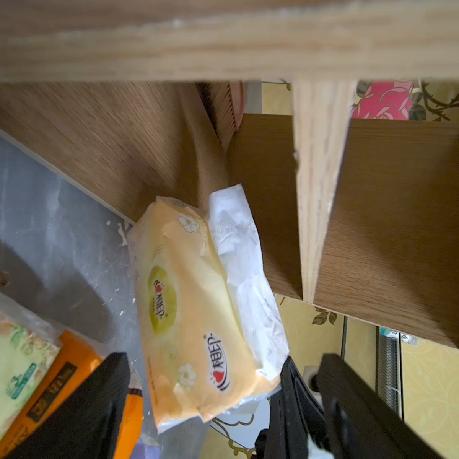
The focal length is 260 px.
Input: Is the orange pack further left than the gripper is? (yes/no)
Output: yes
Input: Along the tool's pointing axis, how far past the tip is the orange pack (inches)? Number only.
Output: 1.4
